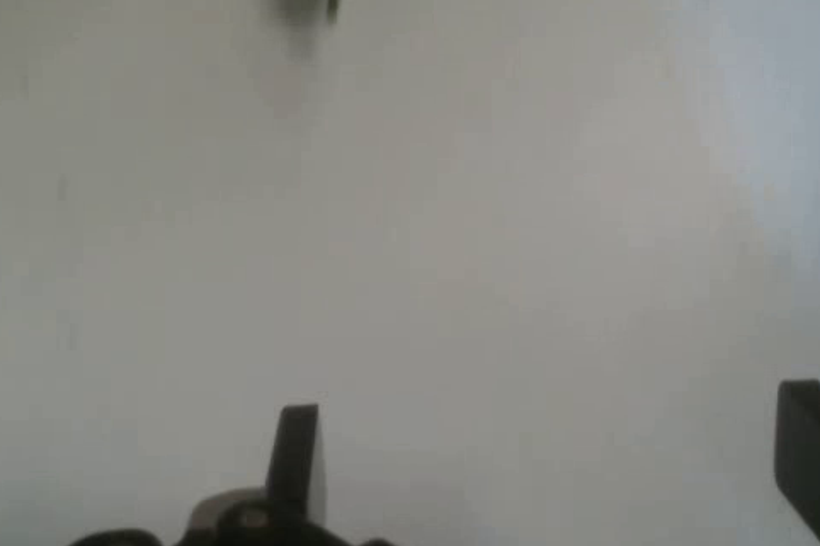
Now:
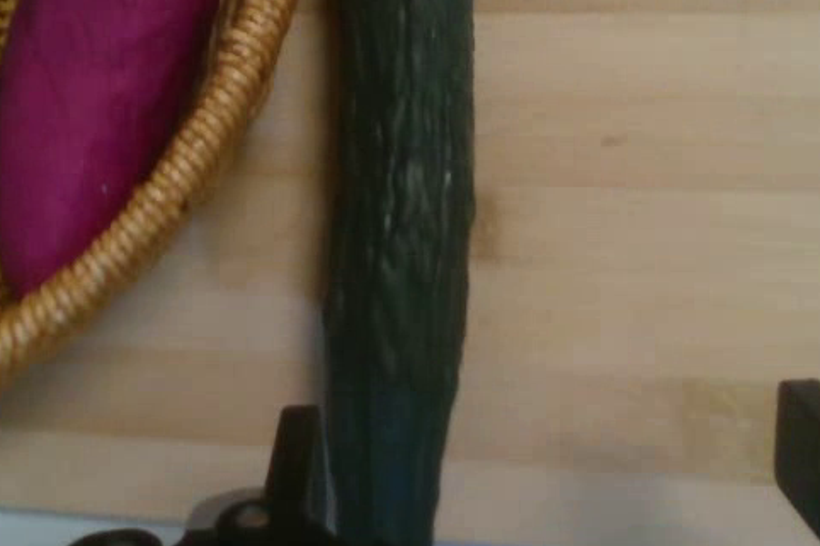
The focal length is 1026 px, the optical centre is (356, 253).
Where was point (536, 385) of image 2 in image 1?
out of view
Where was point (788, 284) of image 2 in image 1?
out of view
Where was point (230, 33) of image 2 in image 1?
out of view
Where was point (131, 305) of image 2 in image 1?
out of view
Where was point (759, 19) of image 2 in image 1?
out of view
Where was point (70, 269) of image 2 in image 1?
out of view
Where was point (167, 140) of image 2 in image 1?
out of view
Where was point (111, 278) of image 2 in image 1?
out of view
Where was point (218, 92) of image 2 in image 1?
out of view
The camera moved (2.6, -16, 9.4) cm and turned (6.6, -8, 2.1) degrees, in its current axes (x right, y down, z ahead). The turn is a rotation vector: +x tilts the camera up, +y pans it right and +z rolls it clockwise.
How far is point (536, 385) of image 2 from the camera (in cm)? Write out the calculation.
Same point in image 1: out of view, so can't triangulate
Depth ≈ 26.3 cm
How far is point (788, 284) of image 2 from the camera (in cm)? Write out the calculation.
Same point in image 1: out of view, so can't triangulate
Depth ≈ 25.9 cm
